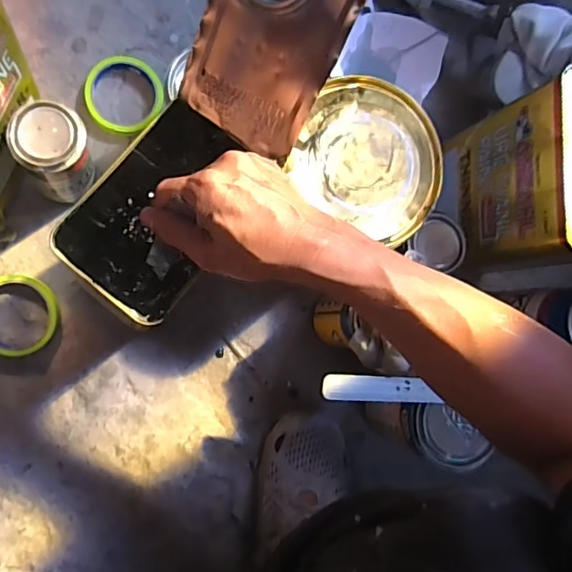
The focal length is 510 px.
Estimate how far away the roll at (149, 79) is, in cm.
63.7
